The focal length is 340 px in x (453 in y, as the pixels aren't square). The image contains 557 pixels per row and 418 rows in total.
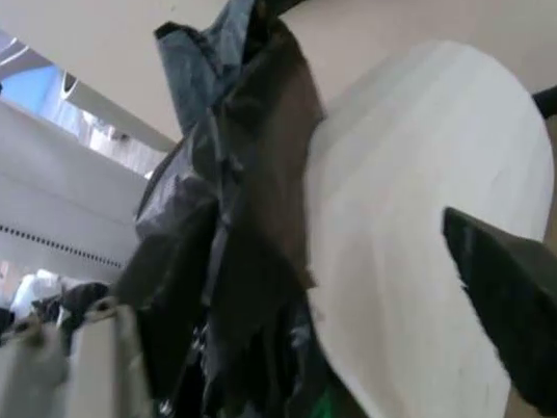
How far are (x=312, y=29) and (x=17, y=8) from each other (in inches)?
18.46

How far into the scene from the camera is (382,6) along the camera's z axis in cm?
45.9

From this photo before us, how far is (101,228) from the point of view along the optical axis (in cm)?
122.9

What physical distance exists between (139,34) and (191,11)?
10.9cm

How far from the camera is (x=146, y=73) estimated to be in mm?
632

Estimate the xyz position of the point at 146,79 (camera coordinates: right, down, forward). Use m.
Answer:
(-0.251, -0.183, 0.646)

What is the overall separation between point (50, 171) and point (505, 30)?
1.258 m

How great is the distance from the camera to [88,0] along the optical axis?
1.697ft

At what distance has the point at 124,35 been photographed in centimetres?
56.6

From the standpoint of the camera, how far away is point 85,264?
121.9cm

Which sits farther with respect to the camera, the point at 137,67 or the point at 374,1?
the point at 137,67

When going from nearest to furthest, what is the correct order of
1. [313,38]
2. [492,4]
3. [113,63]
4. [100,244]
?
[492,4] < [313,38] < [113,63] < [100,244]

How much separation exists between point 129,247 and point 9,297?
1.159 m

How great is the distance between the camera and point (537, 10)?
1.415ft

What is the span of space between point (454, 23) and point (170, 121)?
565 millimetres

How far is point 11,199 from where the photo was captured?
41.01 inches

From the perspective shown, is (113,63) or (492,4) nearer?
(492,4)

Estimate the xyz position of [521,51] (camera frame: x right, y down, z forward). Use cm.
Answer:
(35.4, -17.2, 48.2)

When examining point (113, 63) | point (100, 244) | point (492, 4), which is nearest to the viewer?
point (492, 4)

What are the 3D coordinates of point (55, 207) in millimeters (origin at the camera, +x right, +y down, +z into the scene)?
(-735, -3, 1126)

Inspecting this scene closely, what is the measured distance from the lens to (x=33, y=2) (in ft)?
1.757

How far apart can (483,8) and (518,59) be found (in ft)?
0.353

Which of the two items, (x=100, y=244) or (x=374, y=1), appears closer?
(x=374, y=1)
